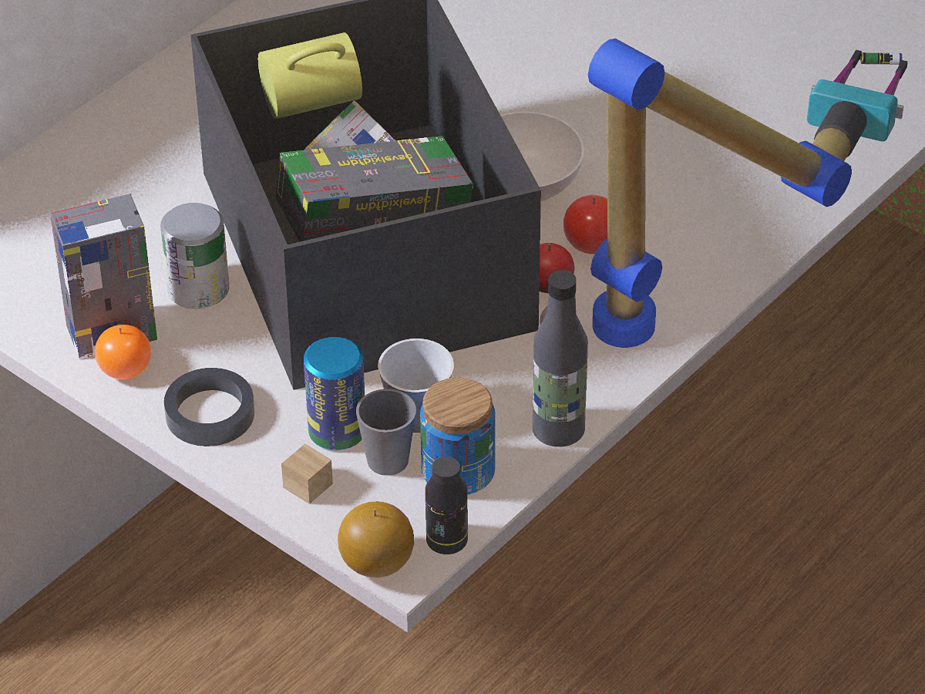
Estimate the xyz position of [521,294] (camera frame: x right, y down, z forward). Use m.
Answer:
(0.068, -0.061, 3.257)

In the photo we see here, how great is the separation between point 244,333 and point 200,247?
0.118 m

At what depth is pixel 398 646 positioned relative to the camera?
3.973 metres

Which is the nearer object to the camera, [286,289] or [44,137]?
[286,289]

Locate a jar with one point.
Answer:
(459,429)

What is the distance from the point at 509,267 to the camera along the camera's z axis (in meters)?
3.221

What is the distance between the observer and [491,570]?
13.363ft

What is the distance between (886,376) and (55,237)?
5.296 ft

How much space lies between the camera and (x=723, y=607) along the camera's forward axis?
4.021 meters

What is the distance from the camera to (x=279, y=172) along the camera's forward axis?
3254mm

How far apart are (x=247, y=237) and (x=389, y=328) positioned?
216 millimetres

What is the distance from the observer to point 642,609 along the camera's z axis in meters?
4.019

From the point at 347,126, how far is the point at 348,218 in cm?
18.3

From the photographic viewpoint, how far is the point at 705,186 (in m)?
3.489

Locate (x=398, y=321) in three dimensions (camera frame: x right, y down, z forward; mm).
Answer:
(-73, -29, 3222)

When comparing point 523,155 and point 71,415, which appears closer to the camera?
point 523,155

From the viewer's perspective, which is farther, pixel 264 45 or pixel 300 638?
pixel 300 638

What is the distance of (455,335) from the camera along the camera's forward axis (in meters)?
3.268
